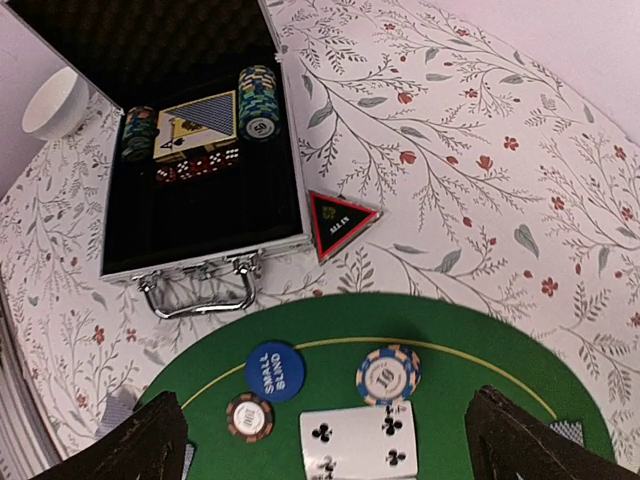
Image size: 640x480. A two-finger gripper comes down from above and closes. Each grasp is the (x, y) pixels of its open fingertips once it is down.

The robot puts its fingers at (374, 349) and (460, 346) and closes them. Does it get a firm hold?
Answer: No

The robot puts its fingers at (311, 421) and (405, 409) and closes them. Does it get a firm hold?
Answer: No

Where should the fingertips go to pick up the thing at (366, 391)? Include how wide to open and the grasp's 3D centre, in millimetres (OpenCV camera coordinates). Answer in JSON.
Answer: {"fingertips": [[350, 399], [426, 347]], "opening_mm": 68, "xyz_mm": [49, 100, 234]}

